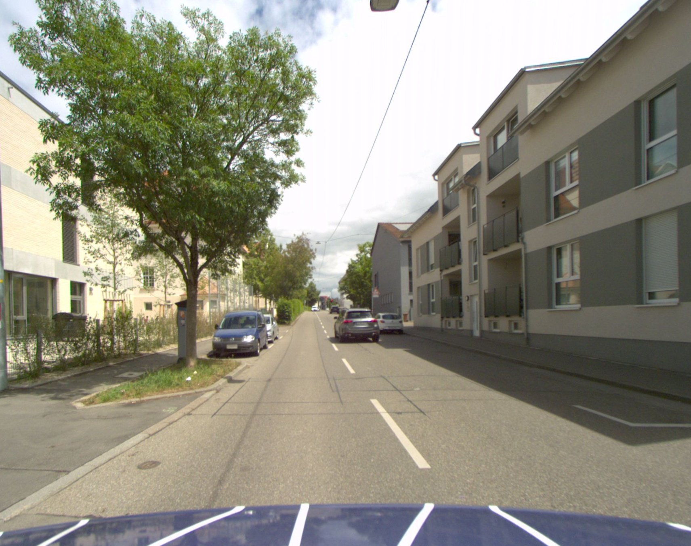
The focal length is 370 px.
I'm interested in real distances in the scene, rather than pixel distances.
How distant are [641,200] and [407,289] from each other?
105 ft

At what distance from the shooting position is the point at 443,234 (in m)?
23.6

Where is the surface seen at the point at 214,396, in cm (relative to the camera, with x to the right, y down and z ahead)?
(-270, 251, 701)

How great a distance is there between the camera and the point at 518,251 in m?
15.3

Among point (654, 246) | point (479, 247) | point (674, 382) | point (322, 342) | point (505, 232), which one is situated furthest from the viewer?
point (322, 342)

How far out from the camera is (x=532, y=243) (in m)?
14.3

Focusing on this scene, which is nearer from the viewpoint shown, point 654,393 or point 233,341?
point 654,393

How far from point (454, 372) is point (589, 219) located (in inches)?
234

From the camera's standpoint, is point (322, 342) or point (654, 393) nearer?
point (654, 393)

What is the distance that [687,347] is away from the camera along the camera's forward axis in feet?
28.1

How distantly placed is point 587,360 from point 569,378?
102 inches

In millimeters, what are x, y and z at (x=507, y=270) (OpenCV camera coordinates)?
(7159, -9, 17700)

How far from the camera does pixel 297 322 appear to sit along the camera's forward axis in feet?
139

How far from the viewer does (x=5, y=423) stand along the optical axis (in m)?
4.97

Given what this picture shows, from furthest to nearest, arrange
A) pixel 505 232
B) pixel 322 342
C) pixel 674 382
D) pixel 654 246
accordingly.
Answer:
1. pixel 322 342
2. pixel 505 232
3. pixel 654 246
4. pixel 674 382

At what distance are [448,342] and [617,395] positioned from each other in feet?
33.5

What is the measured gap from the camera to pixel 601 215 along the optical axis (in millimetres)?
11234

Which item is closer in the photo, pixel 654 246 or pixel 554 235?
pixel 654 246

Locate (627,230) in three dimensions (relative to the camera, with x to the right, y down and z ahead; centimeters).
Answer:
(700, -97, 1035)

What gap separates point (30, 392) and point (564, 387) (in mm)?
11691

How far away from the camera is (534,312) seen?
14.0m

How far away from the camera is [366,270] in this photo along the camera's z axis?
68107mm

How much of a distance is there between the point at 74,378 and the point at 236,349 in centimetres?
529
